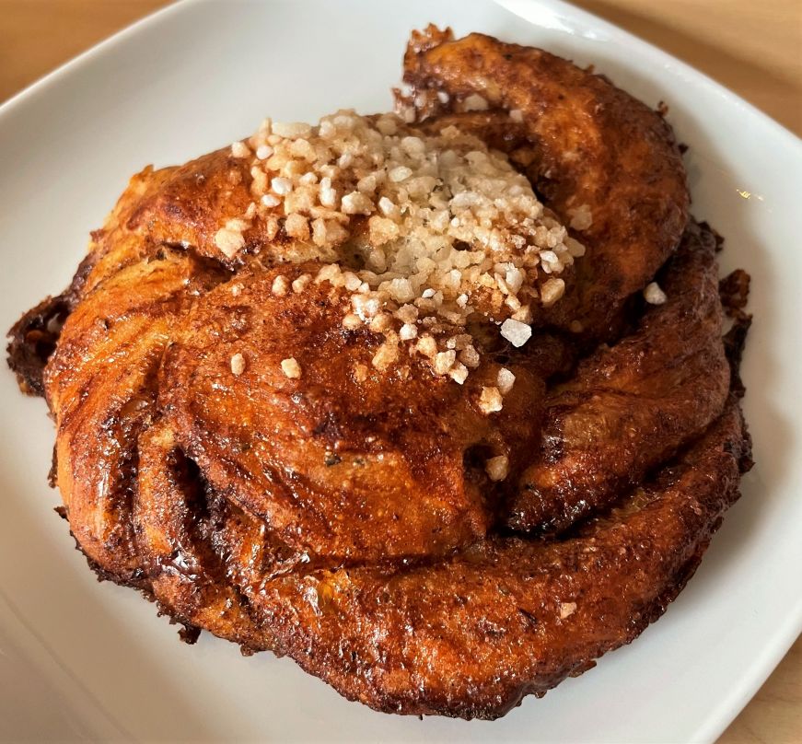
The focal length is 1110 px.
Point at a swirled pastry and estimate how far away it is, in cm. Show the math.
Pixel: (407, 386)
Edge pixels: (59, 458), (744, 314)
Size in pixels = √((744 − 59)² + (458 − 314)²) = 700 px
Real size ≈ 12.3 cm
Distance = focal length × real size ÷ size in pixels = 1110 × 12.3 ÷ 700 = 19.5 cm
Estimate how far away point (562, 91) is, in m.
0.231
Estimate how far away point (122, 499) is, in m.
0.194
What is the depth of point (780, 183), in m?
0.244
